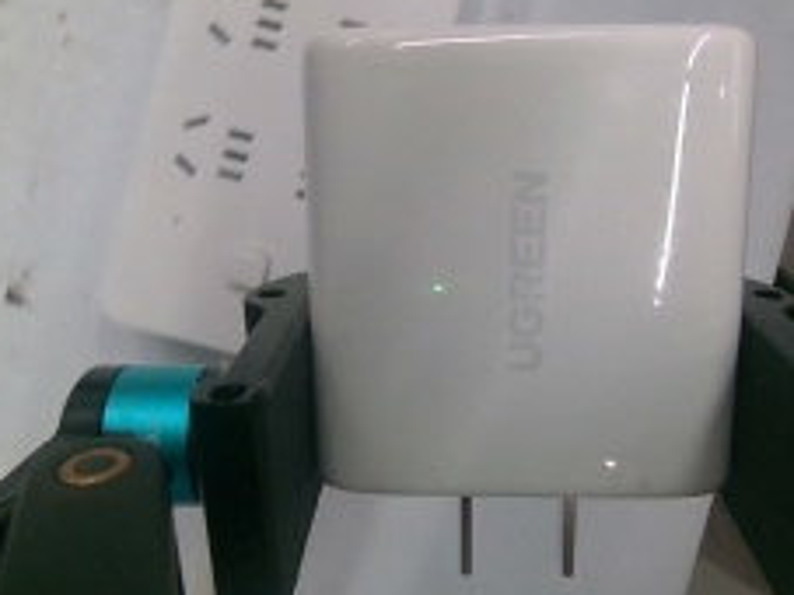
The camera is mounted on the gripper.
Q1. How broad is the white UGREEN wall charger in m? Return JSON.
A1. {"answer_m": 0.049}

